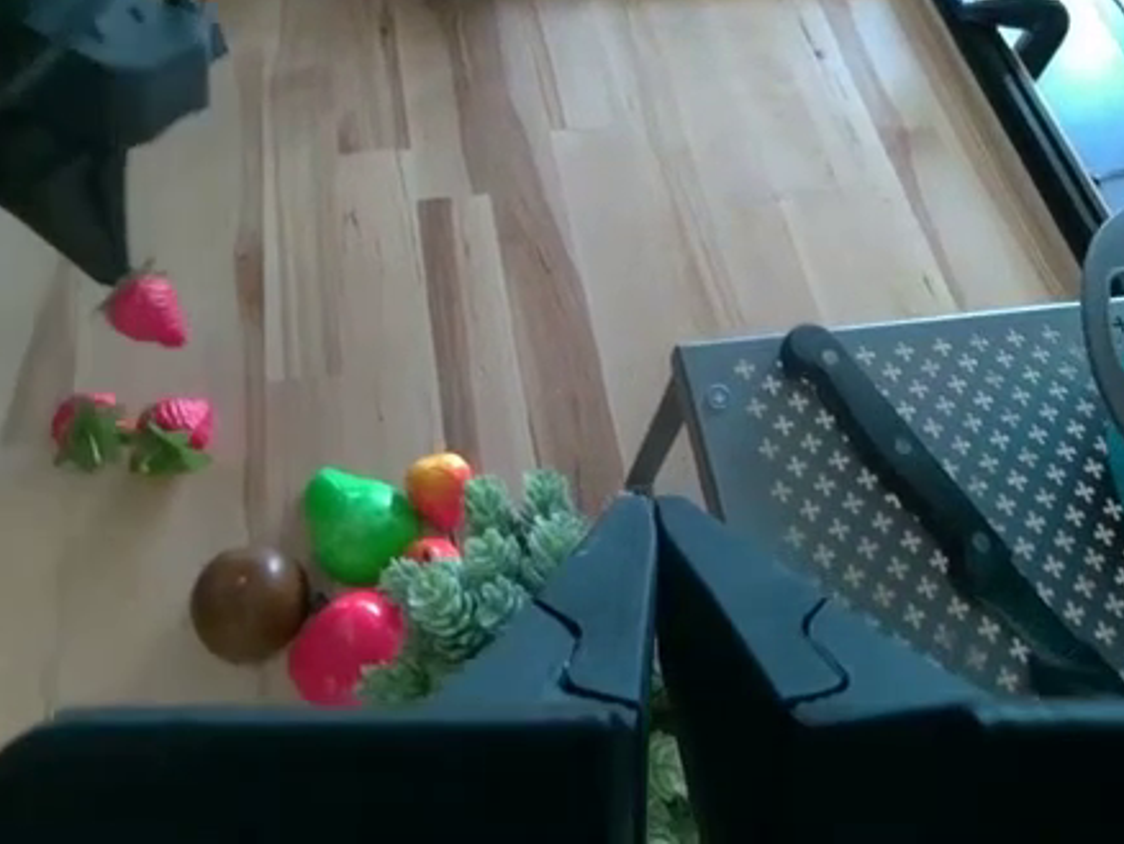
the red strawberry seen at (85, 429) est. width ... 0.04 meters
